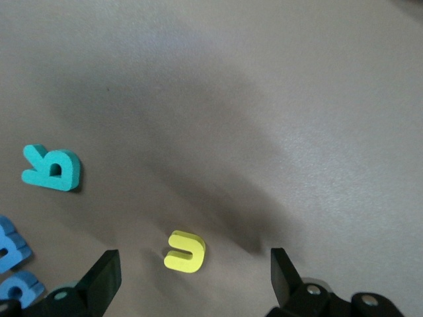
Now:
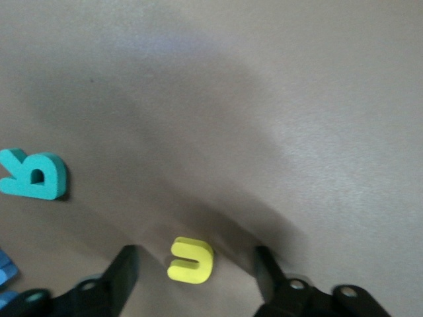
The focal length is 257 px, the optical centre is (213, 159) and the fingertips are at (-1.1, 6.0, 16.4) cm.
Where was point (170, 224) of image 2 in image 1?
[169, 218]
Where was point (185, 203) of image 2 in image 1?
[184, 200]
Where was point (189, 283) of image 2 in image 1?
[182, 272]
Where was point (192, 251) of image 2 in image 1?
[187, 244]
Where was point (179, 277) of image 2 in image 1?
[174, 266]
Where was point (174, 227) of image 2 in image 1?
[173, 221]
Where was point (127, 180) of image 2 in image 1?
[134, 177]
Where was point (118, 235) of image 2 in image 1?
[122, 226]
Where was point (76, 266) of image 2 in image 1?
[82, 252]
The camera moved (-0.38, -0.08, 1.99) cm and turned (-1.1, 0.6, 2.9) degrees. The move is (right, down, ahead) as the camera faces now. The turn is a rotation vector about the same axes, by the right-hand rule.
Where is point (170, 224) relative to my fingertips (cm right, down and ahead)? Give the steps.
Match in image 1: (169, 218)
Lens distortion: small
Without the rotation = (169, 218) rotated by (1.1, -0.6, -2.9) degrees = (169, 215)
Parallax in y = 215 - 224 = -9 px, too small to triangulate
Estimated depth ≈ 14.7 cm
Right of the camera = (x - centre x) * depth / focal length = (170 - 213) * 14.7 / 257 = -2.5 cm
Down from the camera = (y - centre y) * depth / focal length = (224 - 159) * 14.7 / 257 = 3.7 cm
Offset = (right, down, depth) - fingertips = (-2.5, 3.7, 14.7) - (-1.1, 6.0, 16.4) = (-1.4, -2.3, -1.7) cm
Is that point where the fingertips would close? no
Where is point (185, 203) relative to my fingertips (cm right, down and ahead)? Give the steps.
Match in image 1: (184, 200)
Lens distortion: small
Without the rotation = (184, 200) rotated by (1.1, -0.6, -2.9) degrees = (183, 196)
Parallax in y = 196 - 203 = -7 px, too small to triangulate
Estimated depth ≈ 14.5 cm
Right of the camera = (x - centre x) * depth / focal length = (185 - 213) * 14.5 / 257 = -1.6 cm
Down from the camera = (y - centre y) * depth / focal length = (203 - 159) * 14.5 / 257 = 2.5 cm
Offset = (right, down, depth) - fingertips = (-1.6, 2.5, 14.5) - (-1.1, 6.0, 16.4) = (-0.5, -3.5, -1.9) cm
Is that point where the fingertips would close? no
